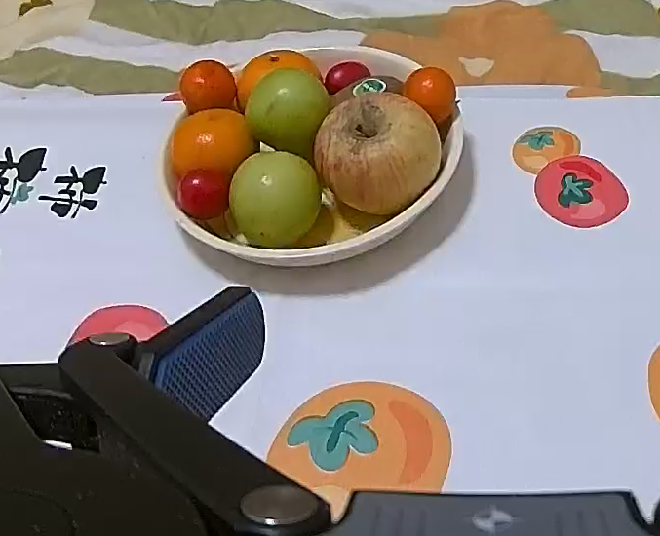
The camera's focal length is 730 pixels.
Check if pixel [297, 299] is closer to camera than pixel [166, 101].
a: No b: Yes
b
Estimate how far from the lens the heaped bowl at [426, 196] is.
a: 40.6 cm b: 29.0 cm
a
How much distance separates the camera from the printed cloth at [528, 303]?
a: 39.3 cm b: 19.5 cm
a
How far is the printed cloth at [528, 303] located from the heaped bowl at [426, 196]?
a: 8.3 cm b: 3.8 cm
a
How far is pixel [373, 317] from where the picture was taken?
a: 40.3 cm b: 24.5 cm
a
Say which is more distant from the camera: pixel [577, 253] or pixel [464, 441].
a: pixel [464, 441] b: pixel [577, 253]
b
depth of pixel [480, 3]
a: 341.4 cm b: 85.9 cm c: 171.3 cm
b
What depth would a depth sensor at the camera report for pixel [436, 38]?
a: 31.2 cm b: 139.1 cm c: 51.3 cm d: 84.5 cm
d
